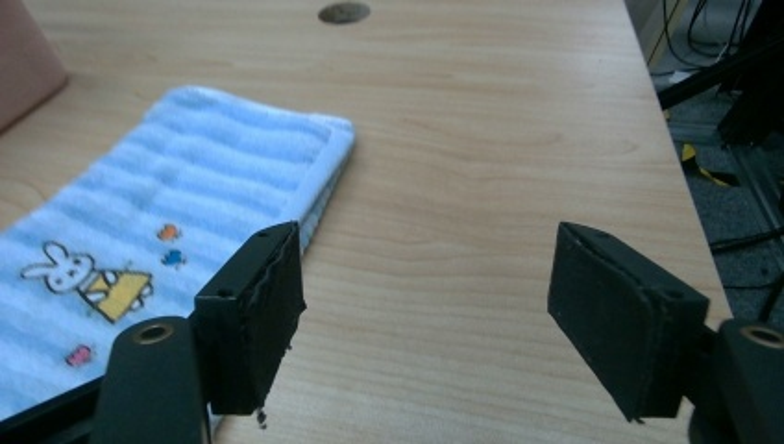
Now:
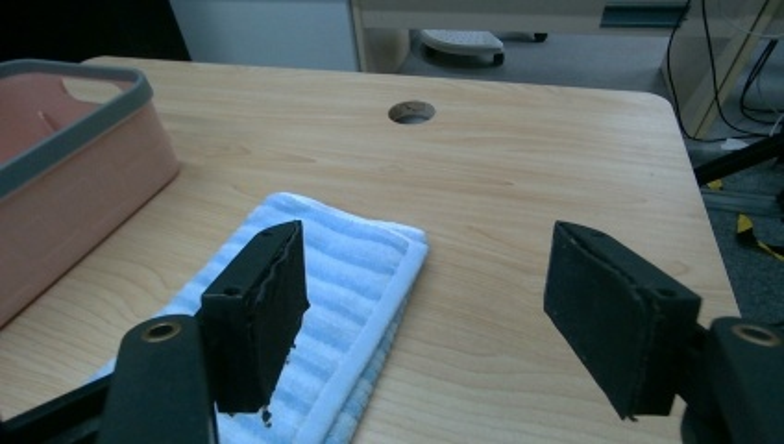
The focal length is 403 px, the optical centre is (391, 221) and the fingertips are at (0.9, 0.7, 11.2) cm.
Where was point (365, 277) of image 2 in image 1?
[281, 168]
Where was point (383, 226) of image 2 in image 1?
[303, 116]
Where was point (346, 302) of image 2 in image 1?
[257, 194]
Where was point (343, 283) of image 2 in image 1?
[254, 177]
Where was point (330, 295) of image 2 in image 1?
[238, 188]
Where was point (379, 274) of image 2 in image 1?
[297, 164]
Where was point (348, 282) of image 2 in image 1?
[261, 175]
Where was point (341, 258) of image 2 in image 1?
[253, 152]
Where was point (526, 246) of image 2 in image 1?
[465, 135]
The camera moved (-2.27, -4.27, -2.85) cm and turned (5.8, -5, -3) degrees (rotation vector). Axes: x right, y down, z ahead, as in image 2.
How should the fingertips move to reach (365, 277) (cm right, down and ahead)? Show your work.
In image 1: (281, 168)
Lens distortion: small
Corrected for the turn = (281, 168) rotated by (-5.8, 5, 3) degrees = (321, 205)
Disparity in y = 205 - 277 = -72 px
Pixels from centre = 205 - 221 = -16 px
Depth = (focal length * move down - pixels from centre * move ahead) / disparity = (403 * (-4.27) - (-16) * (-2.85)) / (-72) = (-1720.81 - 45.6) / (-72) = -1766.41 / (-72) = 24.5 cm
Right of the camera = (x - centre x) * depth / focal length = (365 - 391) * 24.5 / 403 = -1.6 cm
Down from the camera = (y - centre y) * depth / focal length = (277 - 221) * 24.5 / 403 = 3.4 cm
Offset = (right, down, depth) - fingertips = (-1.6, 3.4, 24.5) - (0.9, 0.7, 11.2) = (-2.5, 2.7, 13.3) cm
Between the fingers? no
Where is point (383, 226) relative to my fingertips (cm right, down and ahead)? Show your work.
In image 1: (303, 116)
Lens distortion: small
Corrected for the turn = (303, 116) rotated by (-5.8, 5, 3) degrees = (345, 156)
Disparity in y = 156 - 226 = -70 px
Pixels from centre = 156 - 221 = -65 px
Depth = (focal length * move down - pixels from centre * move ahead) / disparity = (403 * (-4.27) - (-65) * (-2.85)) / (-70) = (-1720.81 - 185.25) / (-70) = -1906.06 / (-70) = 27.2 cm
Right of the camera = (x - centre x) * depth / focal length = (383 - 391) * 27.2 / 403 = -0.5 cm
Down from the camera = (y - centre y) * depth / focal length = (226 - 221) * 27.2 / 403 = 0.3 cm
Offset = (right, down, depth) - fingertips = (-0.5, 0.3, 27.2) - (0.9, 0.7, 11.2) = (-1.4, -0.4, 16.0) cm
Between the fingers? no
